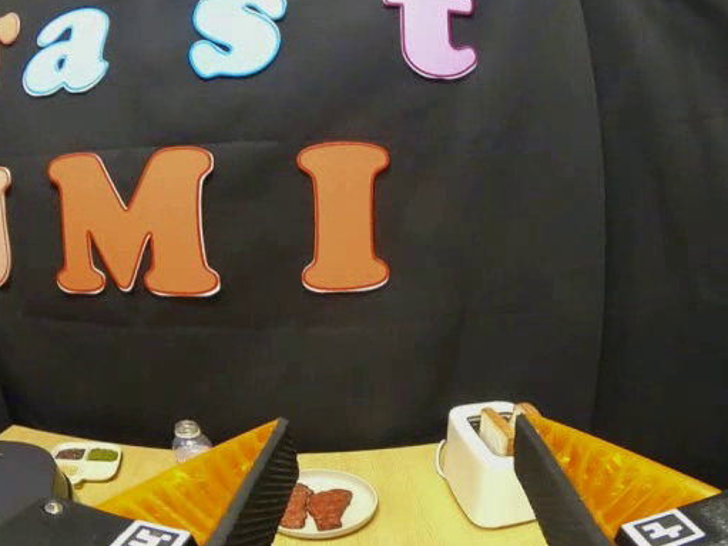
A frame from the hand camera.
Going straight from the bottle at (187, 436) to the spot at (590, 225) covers 885 millimeters.
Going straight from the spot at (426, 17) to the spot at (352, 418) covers 945 millimeters.
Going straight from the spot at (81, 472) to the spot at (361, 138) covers 933 millimeters.
